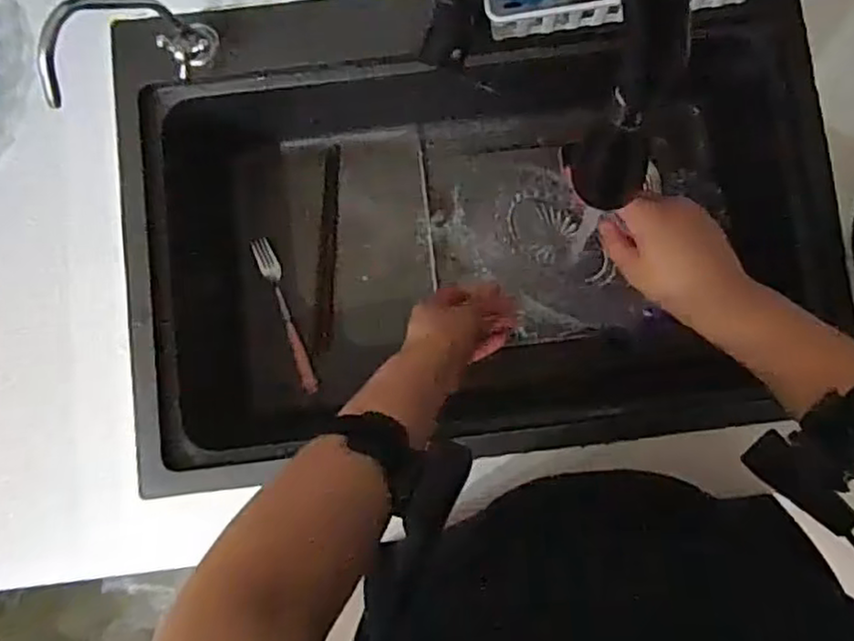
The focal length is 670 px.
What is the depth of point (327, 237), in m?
0.825
